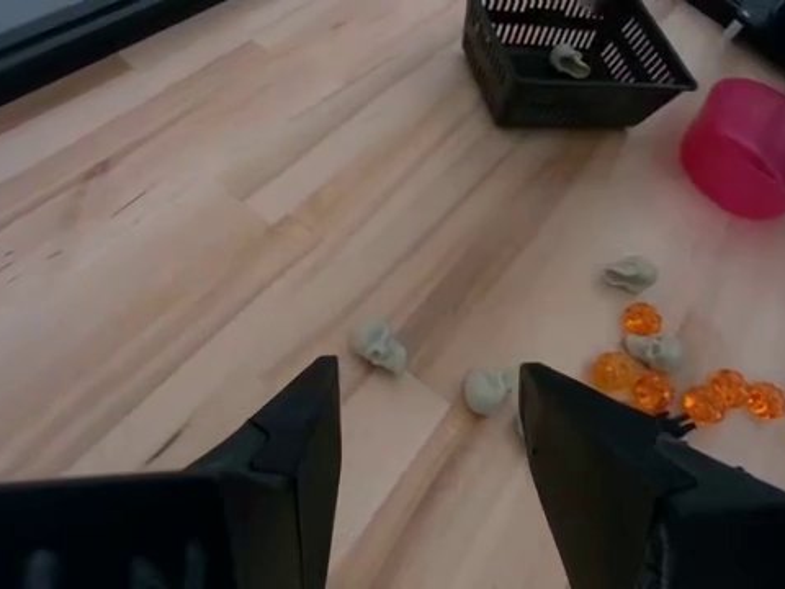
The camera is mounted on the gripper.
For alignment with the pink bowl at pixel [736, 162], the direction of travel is right.
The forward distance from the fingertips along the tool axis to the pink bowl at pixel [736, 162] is 29.8 cm.
